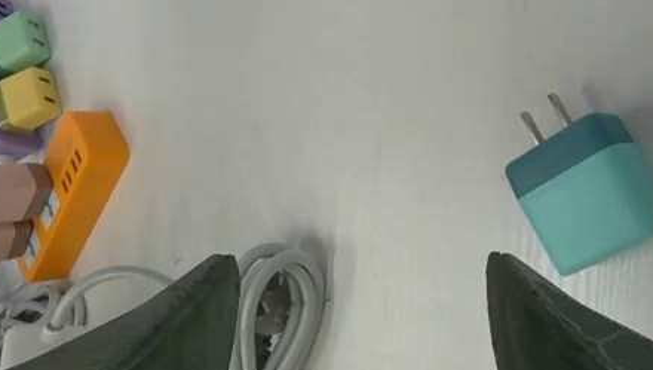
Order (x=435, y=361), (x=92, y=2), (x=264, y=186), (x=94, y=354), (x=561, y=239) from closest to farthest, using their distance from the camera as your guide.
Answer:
(x=94, y=354), (x=561, y=239), (x=435, y=361), (x=264, y=186), (x=92, y=2)

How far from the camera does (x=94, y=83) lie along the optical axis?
0.504 metres

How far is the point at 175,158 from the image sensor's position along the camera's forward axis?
428 mm

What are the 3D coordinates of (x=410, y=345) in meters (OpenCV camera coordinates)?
(0.040, 0.075, 0.298)

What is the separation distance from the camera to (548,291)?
0.373ft

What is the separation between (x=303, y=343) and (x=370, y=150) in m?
0.109

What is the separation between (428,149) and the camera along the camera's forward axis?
0.287m

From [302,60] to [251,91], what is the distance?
0.144 ft

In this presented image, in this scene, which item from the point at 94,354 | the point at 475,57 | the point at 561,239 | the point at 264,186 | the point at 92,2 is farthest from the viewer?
the point at 92,2

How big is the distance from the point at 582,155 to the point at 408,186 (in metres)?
0.098

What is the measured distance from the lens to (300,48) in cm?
34.2

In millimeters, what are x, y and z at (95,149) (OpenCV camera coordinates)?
(-159, -25, 456)

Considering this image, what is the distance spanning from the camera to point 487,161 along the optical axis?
26.6cm

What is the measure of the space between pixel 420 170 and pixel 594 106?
84mm

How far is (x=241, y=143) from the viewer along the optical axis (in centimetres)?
38.1

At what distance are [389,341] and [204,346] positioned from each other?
20.1cm

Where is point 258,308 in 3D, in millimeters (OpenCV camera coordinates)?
(-35, 65, 339)

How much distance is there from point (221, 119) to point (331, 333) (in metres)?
0.146

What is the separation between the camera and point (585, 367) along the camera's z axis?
0.080 m

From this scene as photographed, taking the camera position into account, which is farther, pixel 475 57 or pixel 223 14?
pixel 223 14

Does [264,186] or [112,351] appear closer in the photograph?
[112,351]

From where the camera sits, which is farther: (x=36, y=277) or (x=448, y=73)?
(x=36, y=277)

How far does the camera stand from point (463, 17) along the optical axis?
27.2 centimetres
